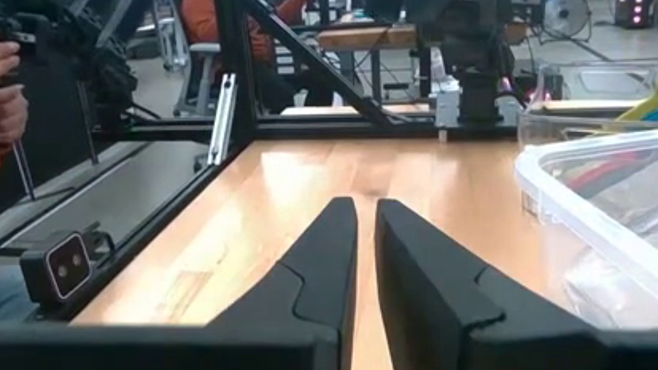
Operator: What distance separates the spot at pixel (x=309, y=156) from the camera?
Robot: The spot at pixel (x=309, y=156) lies at roughly 780 mm from the camera.
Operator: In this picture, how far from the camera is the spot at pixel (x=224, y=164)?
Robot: The range from the camera to the spot at pixel (x=224, y=164) is 784 mm.
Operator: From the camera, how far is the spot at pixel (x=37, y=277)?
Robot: The estimated depth of the spot at pixel (x=37, y=277) from the camera is 427 mm.
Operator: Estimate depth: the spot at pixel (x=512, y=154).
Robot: Looking through the camera, the spot at pixel (x=512, y=154) is about 705 mm away.
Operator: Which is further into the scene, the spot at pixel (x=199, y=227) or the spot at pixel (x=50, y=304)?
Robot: Of the spot at pixel (x=199, y=227) and the spot at pixel (x=50, y=304), the more distant from the viewpoint is the spot at pixel (x=199, y=227).
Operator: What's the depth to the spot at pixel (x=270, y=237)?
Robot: The spot at pixel (x=270, y=237) appears at a camera distance of 543 mm.
